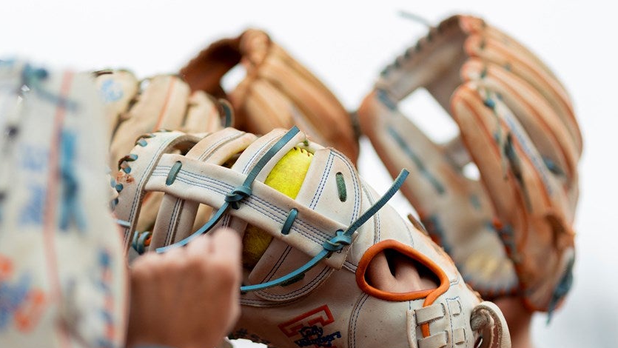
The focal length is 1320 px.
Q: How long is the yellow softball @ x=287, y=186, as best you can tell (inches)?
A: 3.6
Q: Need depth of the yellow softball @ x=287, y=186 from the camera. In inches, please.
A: 35.7
